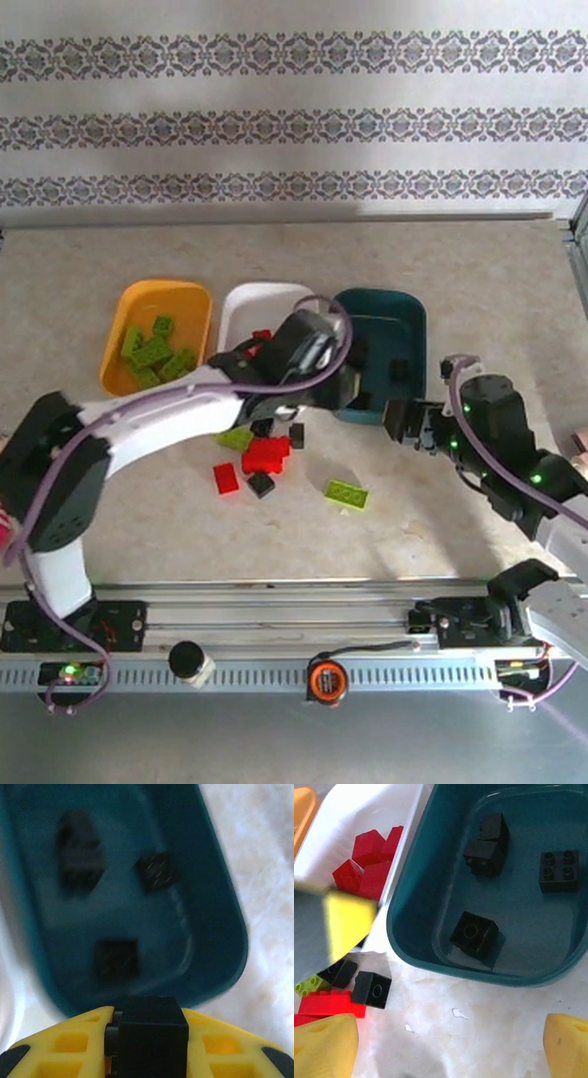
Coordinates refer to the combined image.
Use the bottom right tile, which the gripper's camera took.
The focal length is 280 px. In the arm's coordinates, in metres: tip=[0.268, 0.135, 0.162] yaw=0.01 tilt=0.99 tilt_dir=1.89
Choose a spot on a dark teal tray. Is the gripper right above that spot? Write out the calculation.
Dark teal tray: pixel (435, 869)
Where the gripper would land: (532, 1048)
Gap right in the image ≈ -0.070 m
Gap up in the image ≈ 0.171 m
Image right, in the arm's axes = (cos(yaw), sin(yaw)) = (cos(0.01), sin(0.01)) = (1.000, 0.010)
Image up, in the arm's axes = (-sin(yaw), cos(yaw)) = (-0.010, 1.000)
Move = gap right × image right + gap up × image up = -0.070 × (1.000, 0.010) + 0.171 × (-0.010, 1.000) = (-0.072, 0.170) m
New position = tip + move = (0.268, 0.135) + (-0.072, 0.170) = (0.196, 0.305) m
Distance to move = √((-0.072)² + 0.170²) = 0.185 m
Lined up (within 0.02 m)? 0.185 ≥ 0.02, so no
